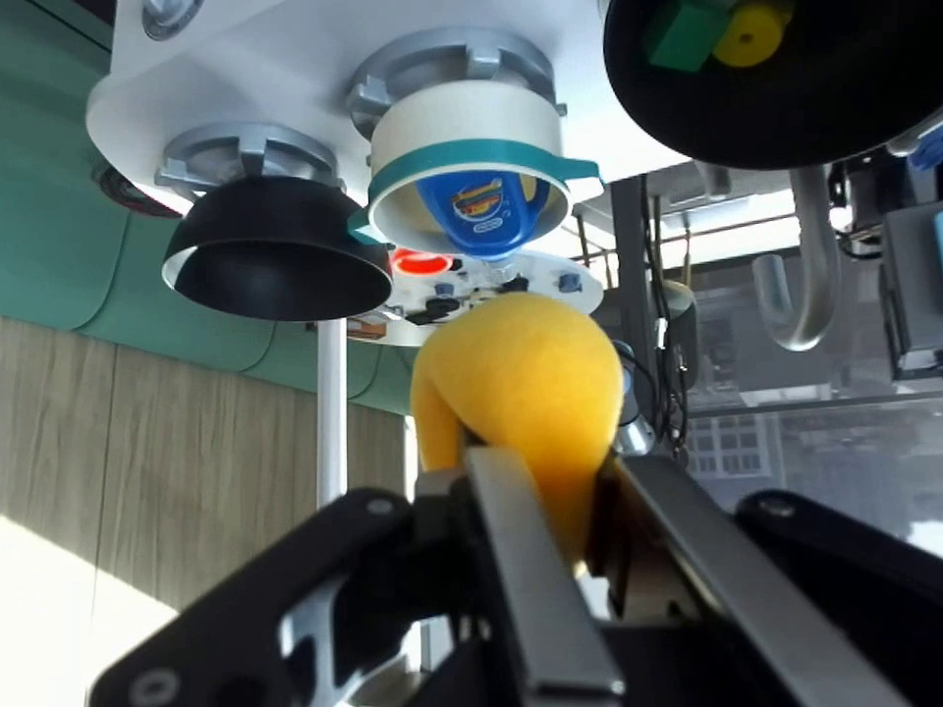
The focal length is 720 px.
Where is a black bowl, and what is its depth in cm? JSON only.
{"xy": [265, 261], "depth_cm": 58.6}
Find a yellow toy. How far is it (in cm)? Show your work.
Pixel: (519, 366)
Edge pixels: (411, 390), (611, 443)
Size in pixels = sqrt((611 - 411)^2 + (443 - 390)^2) = 207 px
Actual size ≈ 4.1 cm
Distance = focal length * actual size / size in pixels = 720 * 4.1 / 207 = 14.3 cm
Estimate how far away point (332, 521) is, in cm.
11.2
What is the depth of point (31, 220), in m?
2.04
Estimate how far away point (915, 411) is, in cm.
337.0
